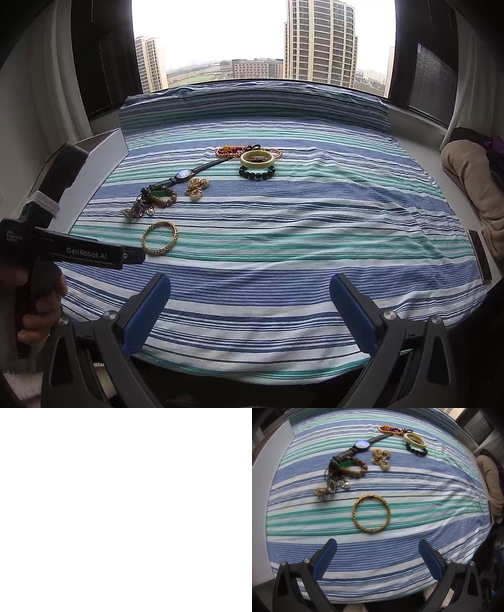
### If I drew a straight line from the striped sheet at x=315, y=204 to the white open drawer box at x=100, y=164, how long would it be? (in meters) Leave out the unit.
0.555

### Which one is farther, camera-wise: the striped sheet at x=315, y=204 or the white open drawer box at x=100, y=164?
white open drawer box

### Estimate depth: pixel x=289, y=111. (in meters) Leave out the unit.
0.654

